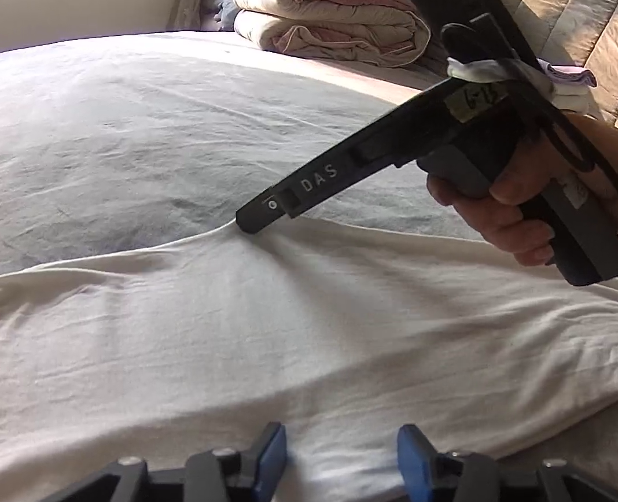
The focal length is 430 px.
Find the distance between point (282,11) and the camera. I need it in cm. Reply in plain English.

Looking through the camera, point (282,11) is about 102.7 cm away.

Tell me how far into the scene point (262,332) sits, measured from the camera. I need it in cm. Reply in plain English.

Point (262,332) is at a depth of 20.2 cm.

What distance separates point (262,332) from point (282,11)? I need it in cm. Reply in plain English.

Between point (262,332) and point (282,11), the distance is 107.2 cm.

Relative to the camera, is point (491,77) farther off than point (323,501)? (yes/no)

Yes

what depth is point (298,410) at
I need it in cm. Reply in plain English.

The image puts point (298,410) at a depth of 16.7 cm.

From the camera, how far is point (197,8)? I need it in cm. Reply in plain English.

Measured from the camera, point (197,8) is 209.3 cm away.

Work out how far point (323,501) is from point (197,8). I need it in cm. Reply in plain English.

Taking depth into account, point (323,501) and point (197,8) are 252.6 cm apart.

